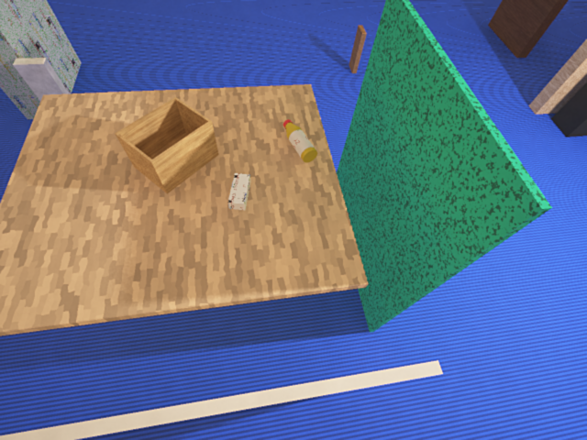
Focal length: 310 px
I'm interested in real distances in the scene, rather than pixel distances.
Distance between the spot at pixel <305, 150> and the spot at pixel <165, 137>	43.1 centimeters
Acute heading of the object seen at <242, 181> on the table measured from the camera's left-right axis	85°
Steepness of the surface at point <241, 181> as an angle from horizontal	0°
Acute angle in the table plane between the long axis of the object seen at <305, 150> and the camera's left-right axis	63°
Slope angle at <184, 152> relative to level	90°
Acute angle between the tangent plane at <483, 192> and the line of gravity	0°
